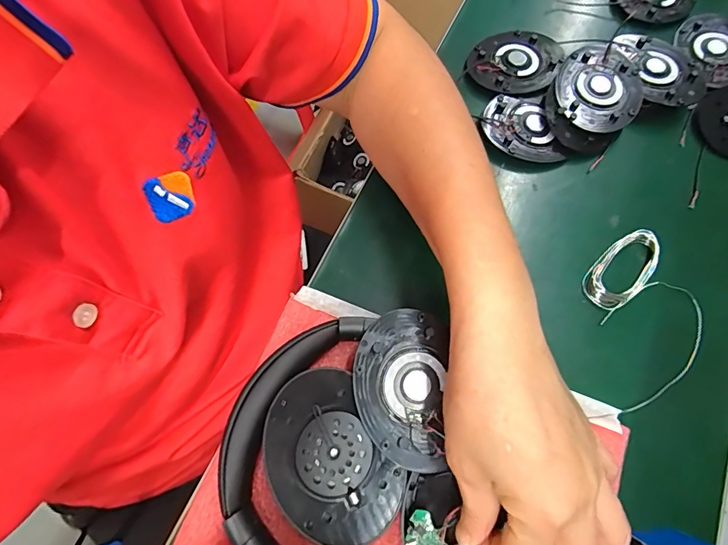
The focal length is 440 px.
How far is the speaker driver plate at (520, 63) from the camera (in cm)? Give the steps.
Edges: (464, 62), (561, 62)
Real span ~ 8.4 cm
Apparent span = 561 - 464 = 97 px
Distance = focal length * real span / apparent span = 440 * 8.4 / 97 = 38.1 cm
